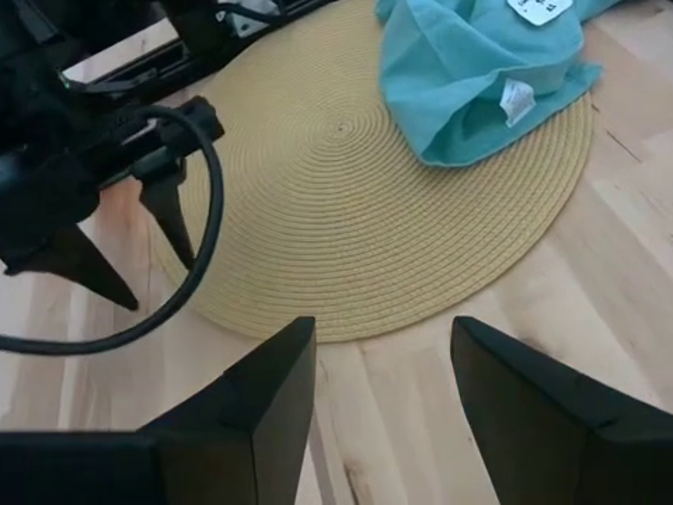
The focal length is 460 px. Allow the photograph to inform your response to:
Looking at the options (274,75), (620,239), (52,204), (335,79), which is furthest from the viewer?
(274,75)

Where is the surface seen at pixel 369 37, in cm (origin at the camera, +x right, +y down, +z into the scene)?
(3.2, -21.1, 44.4)

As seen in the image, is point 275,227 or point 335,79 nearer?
point 275,227

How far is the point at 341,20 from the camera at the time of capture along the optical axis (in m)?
0.476

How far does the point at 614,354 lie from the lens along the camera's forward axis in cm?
23.0

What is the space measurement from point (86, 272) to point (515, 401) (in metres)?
0.278

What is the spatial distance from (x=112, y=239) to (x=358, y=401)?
0.280 meters

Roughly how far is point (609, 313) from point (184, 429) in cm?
24.8

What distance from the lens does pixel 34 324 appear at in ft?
1.255

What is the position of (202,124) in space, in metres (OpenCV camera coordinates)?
(-0.075, -0.072, 0.255)

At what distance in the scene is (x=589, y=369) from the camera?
230 millimetres

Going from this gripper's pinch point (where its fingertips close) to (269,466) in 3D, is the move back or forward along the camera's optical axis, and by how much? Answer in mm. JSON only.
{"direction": "back", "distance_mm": 45}

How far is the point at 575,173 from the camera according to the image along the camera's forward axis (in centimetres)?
29.1

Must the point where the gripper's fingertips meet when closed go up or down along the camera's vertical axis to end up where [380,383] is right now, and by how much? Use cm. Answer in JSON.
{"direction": "down", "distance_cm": 5.6}

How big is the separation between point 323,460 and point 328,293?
4.04 inches

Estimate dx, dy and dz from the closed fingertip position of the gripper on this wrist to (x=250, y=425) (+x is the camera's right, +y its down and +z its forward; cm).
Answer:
(-2.3, 0.3, -5.1)

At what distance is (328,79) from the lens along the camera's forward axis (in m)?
0.429

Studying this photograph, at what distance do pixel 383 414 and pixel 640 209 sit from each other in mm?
193

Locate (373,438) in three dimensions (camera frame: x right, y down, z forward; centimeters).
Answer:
(2.0, 10.1, 24.5)

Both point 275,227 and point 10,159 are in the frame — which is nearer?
point 10,159

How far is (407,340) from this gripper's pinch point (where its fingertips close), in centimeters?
16.6

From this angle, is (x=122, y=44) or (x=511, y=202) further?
(x=122, y=44)

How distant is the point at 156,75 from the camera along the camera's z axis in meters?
0.495

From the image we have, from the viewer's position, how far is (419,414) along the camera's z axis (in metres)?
0.244

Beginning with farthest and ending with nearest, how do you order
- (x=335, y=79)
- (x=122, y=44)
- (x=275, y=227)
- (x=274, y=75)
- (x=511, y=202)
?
(x=122, y=44), (x=274, y=75), (x=335, y=79), (x=275, y=227), (x=511, y=202)

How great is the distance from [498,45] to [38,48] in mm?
289

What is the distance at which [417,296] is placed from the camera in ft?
0.922
